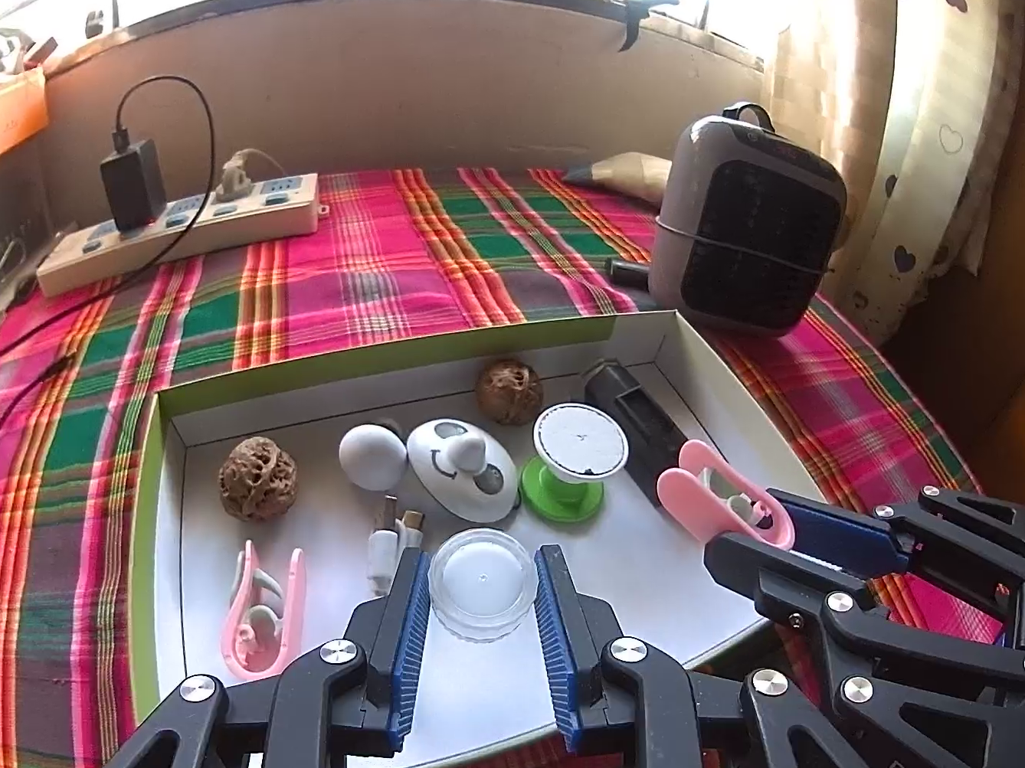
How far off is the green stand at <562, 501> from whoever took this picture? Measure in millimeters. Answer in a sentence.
The distance from the camera to the green stand at <562, 501> is 174 mm.
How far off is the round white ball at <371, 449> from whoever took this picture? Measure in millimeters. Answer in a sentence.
The distance from the camera to the round white ball at <371, 449> is 161 mm.
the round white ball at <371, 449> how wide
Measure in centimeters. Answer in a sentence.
The real-world width of the round white ball at <371, 449> is close to 2.4 cm.
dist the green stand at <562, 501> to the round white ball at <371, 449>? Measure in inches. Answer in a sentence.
The straight-line distance between the green stand at <562, 501> and the round white ball at <371, 449> is 2.9 in.
